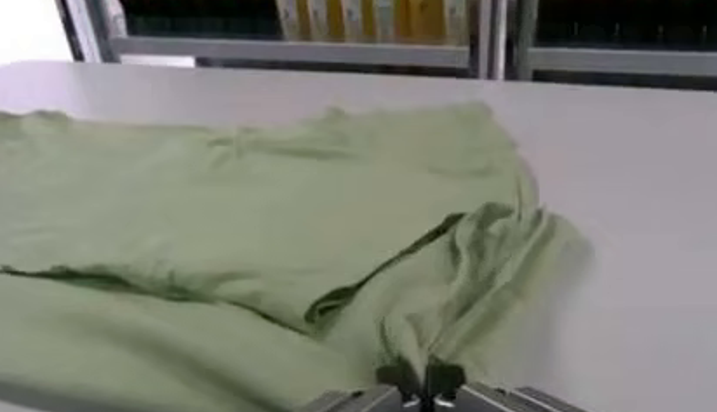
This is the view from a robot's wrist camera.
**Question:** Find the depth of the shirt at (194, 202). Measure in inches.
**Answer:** 17.3

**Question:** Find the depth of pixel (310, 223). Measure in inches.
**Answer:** 15.5

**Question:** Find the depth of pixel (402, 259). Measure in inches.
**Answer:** 13.1

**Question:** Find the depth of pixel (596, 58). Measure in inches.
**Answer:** 41.3

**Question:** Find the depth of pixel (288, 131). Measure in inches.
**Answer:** 21.8

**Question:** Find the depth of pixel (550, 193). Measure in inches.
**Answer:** 16.7

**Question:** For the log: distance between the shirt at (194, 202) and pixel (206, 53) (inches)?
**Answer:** 40.6

